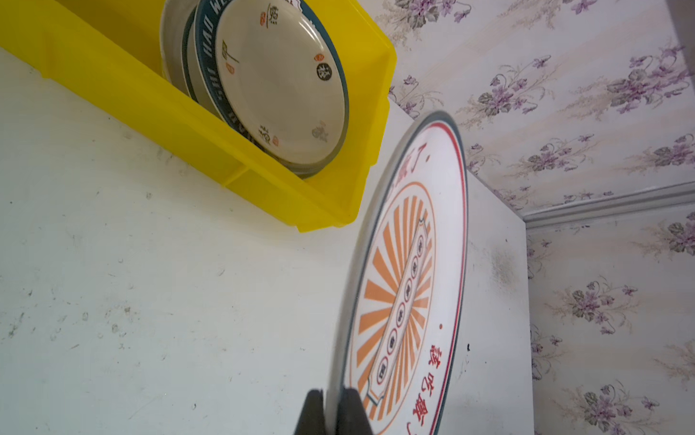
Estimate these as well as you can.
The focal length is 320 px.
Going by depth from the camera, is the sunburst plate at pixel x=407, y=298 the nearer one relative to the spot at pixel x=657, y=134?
Yes.
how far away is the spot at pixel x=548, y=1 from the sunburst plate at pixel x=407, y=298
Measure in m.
0.490 m.
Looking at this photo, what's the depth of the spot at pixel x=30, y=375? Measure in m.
0.210 m.
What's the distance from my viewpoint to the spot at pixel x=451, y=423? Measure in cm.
51.3 cm.
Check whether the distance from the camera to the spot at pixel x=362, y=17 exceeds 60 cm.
No.
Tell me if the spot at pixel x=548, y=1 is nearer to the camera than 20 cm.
No.
